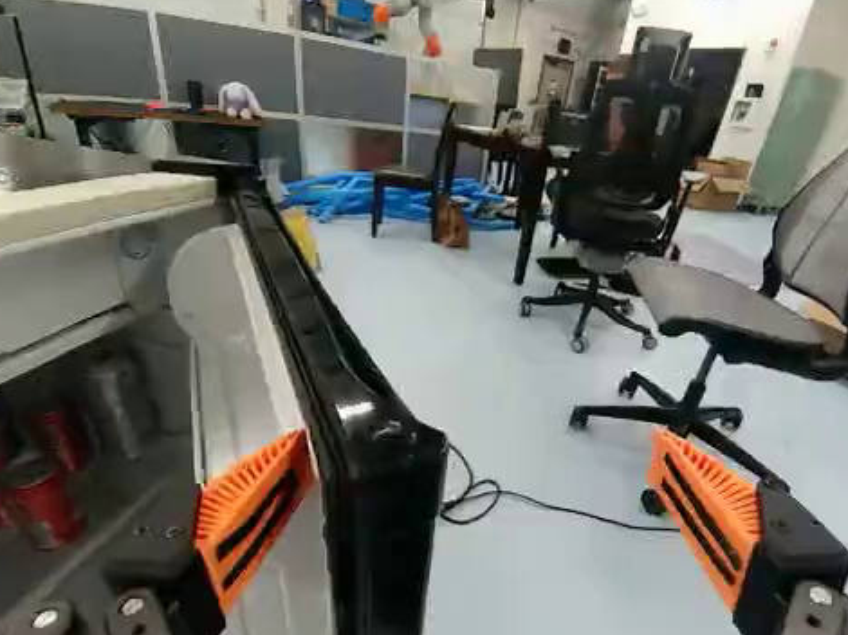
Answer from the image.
the separate red can at x=40, y=504 ↔ the silver can at x=116, y=395 distance: 0.144 meters.
the silver can at x=116, y=395 observed depth: 0.557 meters.
distance camera to the separate red can at x=40, y=504: 0.461 meters.
length (the separate red can at x=40, y=504): 0.105 meters.
